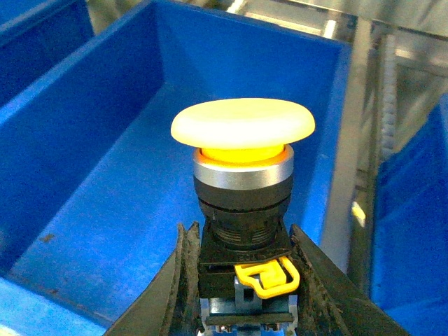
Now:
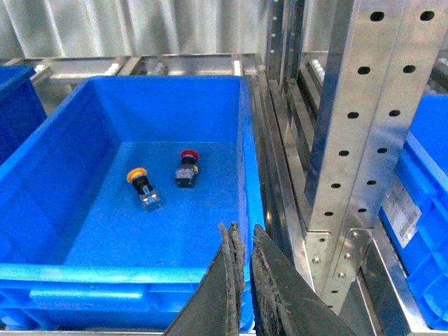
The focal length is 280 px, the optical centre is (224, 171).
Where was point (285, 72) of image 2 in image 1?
out of view
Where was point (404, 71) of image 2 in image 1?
out of view
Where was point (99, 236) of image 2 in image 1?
hidden
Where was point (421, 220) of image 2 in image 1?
out of view
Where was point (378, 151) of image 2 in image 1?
out of view
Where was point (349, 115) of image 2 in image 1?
out of view
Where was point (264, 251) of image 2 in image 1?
on the gripper
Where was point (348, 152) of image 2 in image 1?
out of view
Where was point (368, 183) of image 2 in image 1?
out of view
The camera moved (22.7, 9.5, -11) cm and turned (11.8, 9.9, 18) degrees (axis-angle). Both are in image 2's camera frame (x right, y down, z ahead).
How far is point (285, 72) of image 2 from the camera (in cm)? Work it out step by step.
Match in image 1: out of view, so can't triangulate
Estimated depth ≈ 94.2 cm
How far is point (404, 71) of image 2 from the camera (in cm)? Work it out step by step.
Match in image 1: out of view, so can't triangulate
Estimated depth ≈ 27.1 cm
